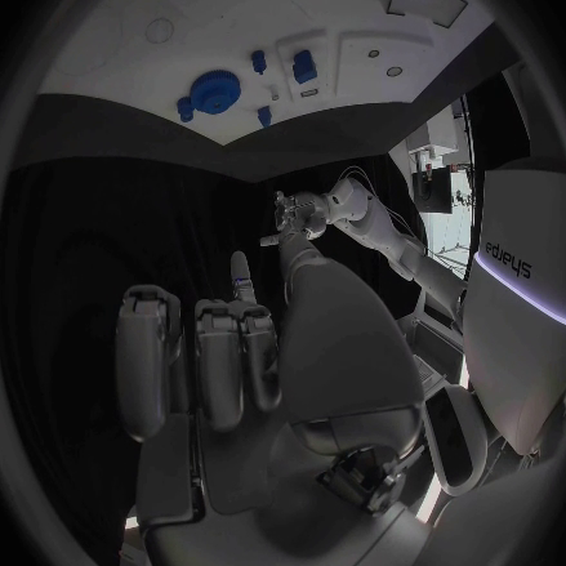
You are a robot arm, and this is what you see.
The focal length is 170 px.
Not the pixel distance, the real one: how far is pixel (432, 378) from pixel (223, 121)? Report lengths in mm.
Approximately 3183 mm.

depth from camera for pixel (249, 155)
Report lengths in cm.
Depth: 43.6 cm.

